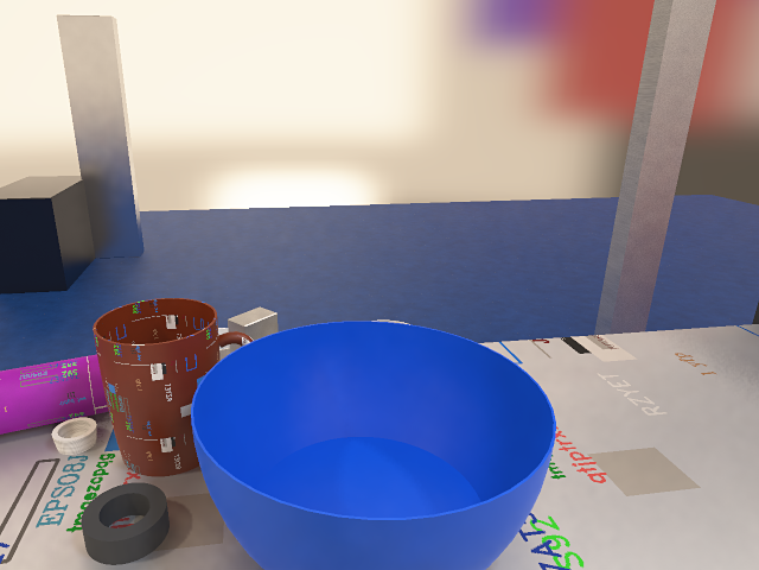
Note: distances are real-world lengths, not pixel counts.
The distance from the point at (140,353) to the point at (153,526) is 0.11 m.
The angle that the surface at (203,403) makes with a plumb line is 4°.
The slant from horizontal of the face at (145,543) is 90°.
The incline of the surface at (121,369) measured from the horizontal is 89°.
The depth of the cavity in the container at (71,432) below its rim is 0.01 m.
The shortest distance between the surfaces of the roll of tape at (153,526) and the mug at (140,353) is 0.03 m.
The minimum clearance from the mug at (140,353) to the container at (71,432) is 0.02 m.
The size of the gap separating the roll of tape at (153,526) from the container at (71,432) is 0.08 m.
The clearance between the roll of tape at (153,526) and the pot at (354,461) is 0.04 m.
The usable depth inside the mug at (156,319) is 0.11 m.
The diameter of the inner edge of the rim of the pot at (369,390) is 0.22 m.
